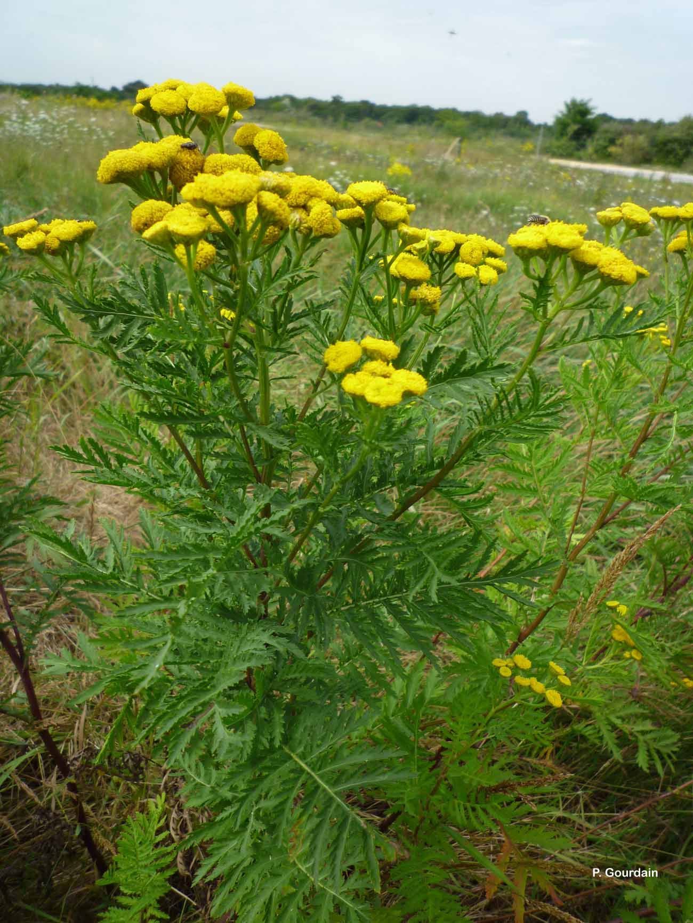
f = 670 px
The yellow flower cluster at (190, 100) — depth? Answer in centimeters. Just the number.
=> 20.0
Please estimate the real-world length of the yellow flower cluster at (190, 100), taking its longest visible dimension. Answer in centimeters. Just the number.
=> 3.7
